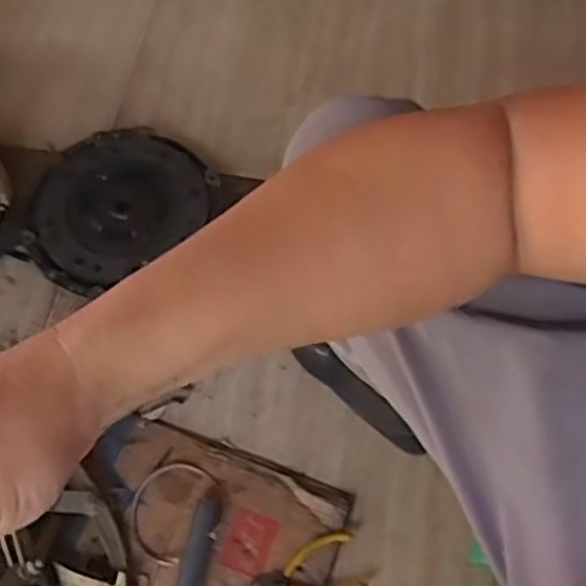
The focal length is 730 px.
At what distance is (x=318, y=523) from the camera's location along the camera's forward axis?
796mm

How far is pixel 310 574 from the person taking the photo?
773 mm

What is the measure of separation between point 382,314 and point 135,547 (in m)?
0.558

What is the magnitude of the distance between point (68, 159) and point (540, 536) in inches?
30.17

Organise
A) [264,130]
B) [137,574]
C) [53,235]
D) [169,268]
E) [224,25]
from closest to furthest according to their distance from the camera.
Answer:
[169,268] < [137,574] < [53,235] < [264,130] < [224,25]

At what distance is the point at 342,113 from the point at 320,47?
678mm

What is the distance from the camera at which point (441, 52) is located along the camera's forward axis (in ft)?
3.548

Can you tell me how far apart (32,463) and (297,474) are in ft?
1.946

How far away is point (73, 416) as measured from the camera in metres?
0.274

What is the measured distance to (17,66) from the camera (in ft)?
3.569

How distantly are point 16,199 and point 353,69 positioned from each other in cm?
52.6

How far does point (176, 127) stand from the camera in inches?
41.10

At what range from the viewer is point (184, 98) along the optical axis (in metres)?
1.075

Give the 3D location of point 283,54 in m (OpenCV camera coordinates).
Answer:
(-0.016, -0.363, 1.095)

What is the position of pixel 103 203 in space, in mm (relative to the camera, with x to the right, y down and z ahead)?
(-245, -116, 933)

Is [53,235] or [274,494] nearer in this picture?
[274,494]

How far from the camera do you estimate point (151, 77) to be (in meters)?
1.084

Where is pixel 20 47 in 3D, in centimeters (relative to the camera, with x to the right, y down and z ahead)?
(-42.0, -37.8, 109.8)

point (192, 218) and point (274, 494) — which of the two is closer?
point (274, 494)

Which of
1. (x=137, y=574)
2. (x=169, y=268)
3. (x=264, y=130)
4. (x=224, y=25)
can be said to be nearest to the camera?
(x=169, y=268)

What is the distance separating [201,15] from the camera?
117.0 centimetres

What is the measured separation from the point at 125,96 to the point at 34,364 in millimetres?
840
